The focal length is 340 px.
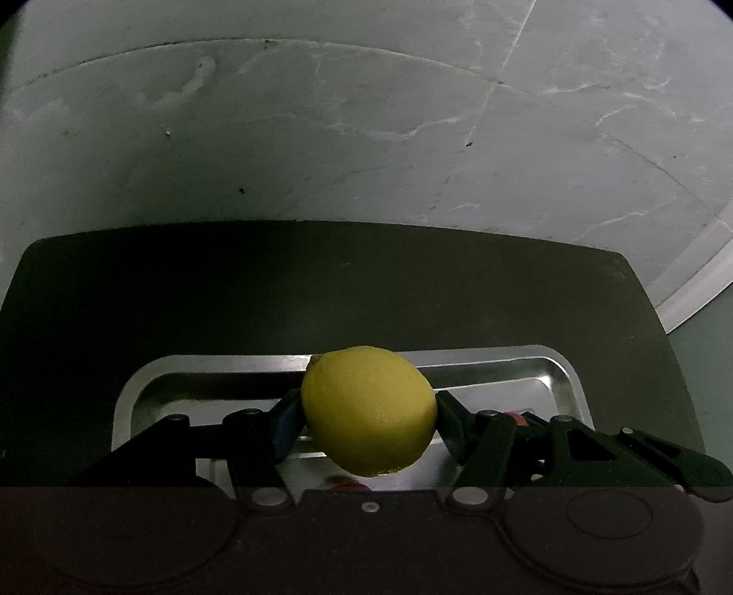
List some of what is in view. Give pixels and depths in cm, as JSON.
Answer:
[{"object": "grey marbled floor", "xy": [367, 137], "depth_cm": 21.2}, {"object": "shiny metal tray", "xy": [564, 380], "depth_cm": 22.6}, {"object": "yellow lemon", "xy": [369, 410], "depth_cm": 12.0}, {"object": "dark mat", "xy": [321, 293], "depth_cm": 23.1}]

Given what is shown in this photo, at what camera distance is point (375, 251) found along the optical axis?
0.264 m

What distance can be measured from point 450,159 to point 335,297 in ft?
0.456

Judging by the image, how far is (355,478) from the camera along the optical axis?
6.71 inches

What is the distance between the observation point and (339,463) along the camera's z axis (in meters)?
0.129

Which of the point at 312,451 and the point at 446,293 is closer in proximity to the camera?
the point at 312,451

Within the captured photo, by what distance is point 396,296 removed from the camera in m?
0.245

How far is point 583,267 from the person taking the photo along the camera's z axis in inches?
13.25

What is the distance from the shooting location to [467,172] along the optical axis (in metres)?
0.252

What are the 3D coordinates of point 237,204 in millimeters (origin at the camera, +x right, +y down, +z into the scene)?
(-101, -82, 239)

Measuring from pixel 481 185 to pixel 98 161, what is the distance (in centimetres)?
30.7

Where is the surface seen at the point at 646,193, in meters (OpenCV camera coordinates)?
(0.340, -0.143, 0.286)

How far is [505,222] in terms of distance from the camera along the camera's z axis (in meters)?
0.312

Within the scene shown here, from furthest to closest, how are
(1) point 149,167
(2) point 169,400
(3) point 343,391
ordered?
1. (1) point 149,167
2. (2) point 169,400
3. (3) point 343,391

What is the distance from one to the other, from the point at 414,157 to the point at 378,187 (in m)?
0.038

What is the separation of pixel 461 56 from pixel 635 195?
0.290m

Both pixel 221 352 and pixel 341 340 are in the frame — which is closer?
pixel 221 352

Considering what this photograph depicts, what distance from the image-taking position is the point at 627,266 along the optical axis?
1.239 ft
